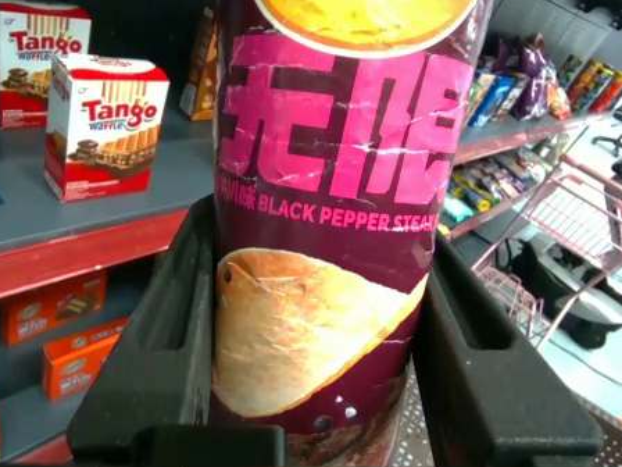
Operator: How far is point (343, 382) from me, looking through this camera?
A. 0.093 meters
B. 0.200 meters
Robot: A.
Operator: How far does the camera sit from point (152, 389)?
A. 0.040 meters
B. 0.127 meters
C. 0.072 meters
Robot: C.
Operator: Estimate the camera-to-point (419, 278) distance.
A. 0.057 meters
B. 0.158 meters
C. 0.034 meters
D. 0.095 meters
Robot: D.
